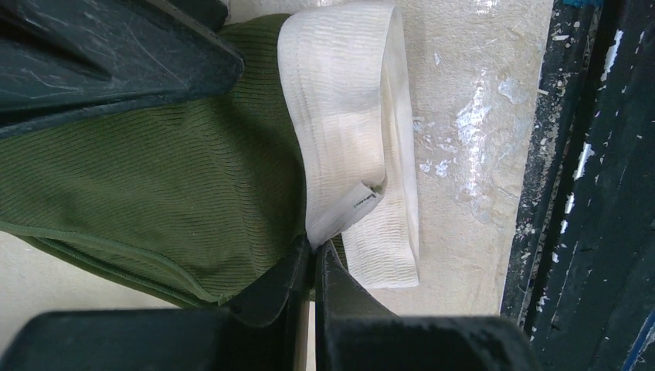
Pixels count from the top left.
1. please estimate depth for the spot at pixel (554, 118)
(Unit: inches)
6
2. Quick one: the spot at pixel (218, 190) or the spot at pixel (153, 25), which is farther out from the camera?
spot at pixel (218, 190)
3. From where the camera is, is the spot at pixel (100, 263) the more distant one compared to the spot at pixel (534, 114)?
yes
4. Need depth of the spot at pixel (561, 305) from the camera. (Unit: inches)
8
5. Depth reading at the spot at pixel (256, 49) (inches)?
5
